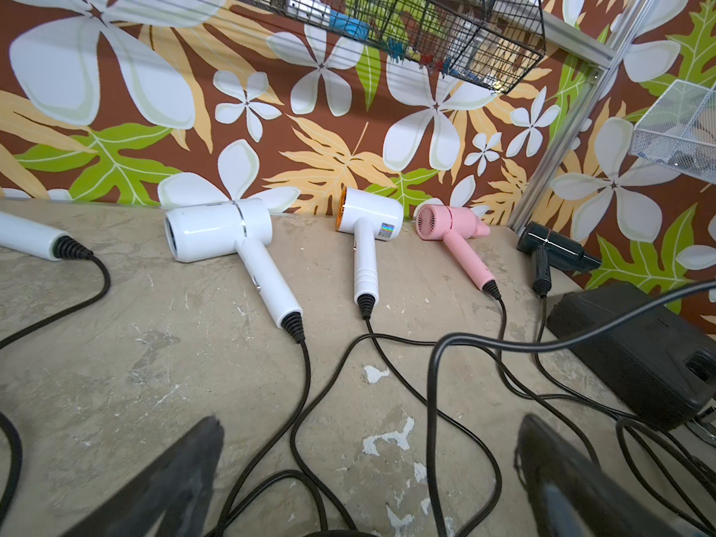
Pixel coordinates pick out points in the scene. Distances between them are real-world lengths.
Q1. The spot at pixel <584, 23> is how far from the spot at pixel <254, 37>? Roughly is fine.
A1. 623 millimetres.

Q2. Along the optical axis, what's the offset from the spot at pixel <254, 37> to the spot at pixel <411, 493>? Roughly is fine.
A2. -170 millimetres.

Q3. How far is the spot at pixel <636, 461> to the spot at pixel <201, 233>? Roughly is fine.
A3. 570 millimetres.

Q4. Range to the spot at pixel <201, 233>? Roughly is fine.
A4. 378 millimetres.

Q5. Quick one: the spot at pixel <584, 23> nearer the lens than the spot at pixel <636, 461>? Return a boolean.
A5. False

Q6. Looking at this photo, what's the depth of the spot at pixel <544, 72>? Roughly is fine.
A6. 603 millimetres.

